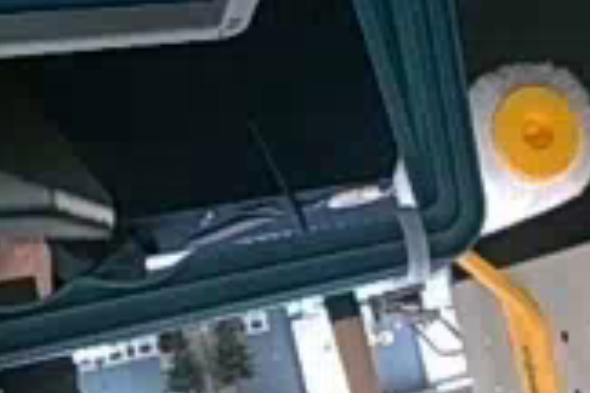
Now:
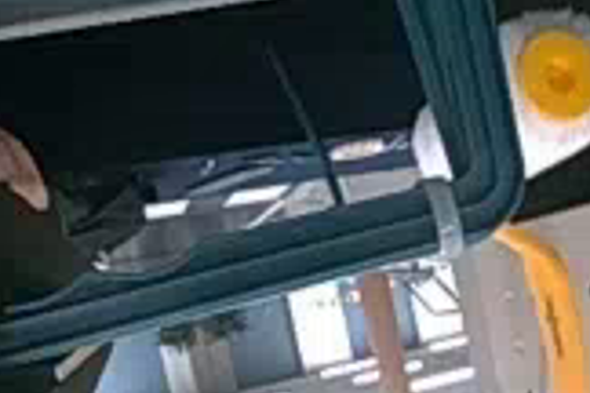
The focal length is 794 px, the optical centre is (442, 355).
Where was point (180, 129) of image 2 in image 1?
[180, 182]
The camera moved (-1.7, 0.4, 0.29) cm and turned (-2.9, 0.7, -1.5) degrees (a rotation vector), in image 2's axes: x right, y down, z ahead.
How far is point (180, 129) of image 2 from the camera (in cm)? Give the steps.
In image 1: (180, 182)
Lens distortion: small
Without the rotation = (180, 182) rotated by (2.9, -0.7, 1.5) degrees = (171, 132)
Parallax in x = 171 - 180 = -9 px, too small to triangulate
Depth by eye: about 143.1 cm
